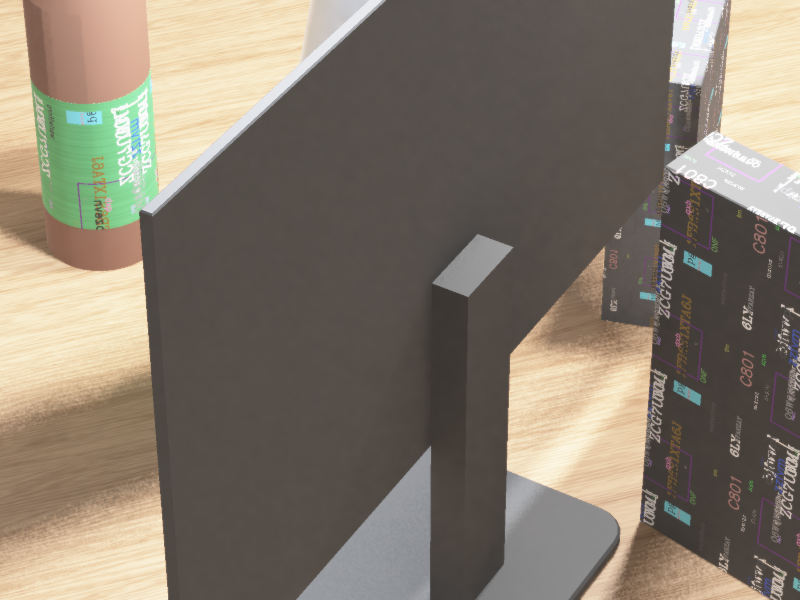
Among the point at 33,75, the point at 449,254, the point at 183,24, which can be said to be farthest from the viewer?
the point at 183,24

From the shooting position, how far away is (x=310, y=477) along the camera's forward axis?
167.3 centimetres

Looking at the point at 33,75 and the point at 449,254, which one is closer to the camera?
the point at 449,254

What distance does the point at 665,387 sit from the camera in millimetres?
1884

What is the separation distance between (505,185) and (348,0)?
0.560 feet

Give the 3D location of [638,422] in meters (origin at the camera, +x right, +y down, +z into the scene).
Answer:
(0.169, 0.087, 2.051)

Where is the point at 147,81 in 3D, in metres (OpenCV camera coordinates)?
(-0.184, -0.159, 2.111)

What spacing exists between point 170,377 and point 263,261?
0.09 m

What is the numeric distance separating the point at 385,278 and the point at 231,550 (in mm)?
184

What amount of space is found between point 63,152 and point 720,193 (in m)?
0.57

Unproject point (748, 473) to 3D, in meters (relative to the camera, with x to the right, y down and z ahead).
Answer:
(0.225, 0.112, 1.868)

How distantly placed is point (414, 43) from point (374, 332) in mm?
182

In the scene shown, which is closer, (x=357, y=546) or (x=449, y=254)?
(x=449, y=254)

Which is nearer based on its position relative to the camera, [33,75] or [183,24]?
[33,75]

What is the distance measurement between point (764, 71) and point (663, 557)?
1.897 ft

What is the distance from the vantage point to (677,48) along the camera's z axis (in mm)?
2019

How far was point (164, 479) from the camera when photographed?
152.2 cm

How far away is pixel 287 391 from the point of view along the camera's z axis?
160.7 cm

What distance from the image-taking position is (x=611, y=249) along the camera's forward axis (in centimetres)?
209.3

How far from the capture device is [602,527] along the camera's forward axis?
195.5cm

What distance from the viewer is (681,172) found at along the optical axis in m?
1.77

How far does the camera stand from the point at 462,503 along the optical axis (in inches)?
72.00

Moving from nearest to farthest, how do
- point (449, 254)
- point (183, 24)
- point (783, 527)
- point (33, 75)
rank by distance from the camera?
point (449, 254)
point (783, 527)
point (33, 75)
point (183, 24)
